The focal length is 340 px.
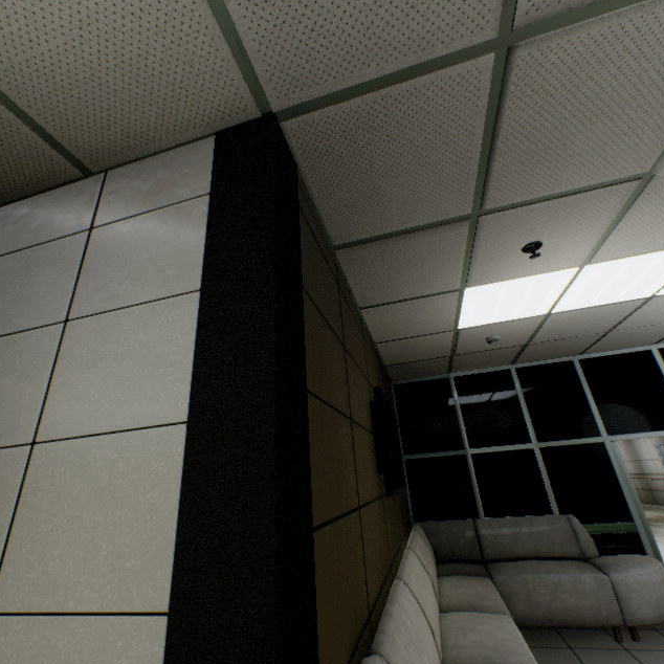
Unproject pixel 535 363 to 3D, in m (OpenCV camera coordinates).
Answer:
(3.33, 0.52, 5.46)

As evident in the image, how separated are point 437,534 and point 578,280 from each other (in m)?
3.85

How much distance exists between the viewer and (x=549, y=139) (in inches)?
68.6

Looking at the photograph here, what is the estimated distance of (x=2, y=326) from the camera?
1.50 metres

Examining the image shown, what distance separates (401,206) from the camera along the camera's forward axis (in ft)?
6.90

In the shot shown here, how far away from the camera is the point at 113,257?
147cm

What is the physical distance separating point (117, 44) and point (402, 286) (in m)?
2.34

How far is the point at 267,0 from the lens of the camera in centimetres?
117

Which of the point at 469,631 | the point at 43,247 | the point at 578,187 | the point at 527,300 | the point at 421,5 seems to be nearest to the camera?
the point at 421,5

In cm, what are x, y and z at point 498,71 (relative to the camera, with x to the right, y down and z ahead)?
(71, -112, 144)

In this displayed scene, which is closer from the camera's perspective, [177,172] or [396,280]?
[177,172]

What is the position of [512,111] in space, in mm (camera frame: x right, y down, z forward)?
(858, -1046, 1591)

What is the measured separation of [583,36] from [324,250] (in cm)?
152

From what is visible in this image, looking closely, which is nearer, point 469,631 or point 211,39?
point 211,39

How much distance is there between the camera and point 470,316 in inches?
145

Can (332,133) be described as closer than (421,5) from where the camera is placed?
No

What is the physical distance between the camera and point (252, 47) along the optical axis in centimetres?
129

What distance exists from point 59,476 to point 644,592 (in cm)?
544

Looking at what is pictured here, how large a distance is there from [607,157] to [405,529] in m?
4.19

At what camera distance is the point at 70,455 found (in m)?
1.14

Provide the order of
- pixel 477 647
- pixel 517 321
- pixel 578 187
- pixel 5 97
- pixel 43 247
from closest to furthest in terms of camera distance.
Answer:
pixel 5 97 → pixel 43 247 → pixel 578 187 → pixel 477 647 → pixel 517 321

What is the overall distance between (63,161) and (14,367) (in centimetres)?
103

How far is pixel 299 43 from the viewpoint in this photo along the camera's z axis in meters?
1.29
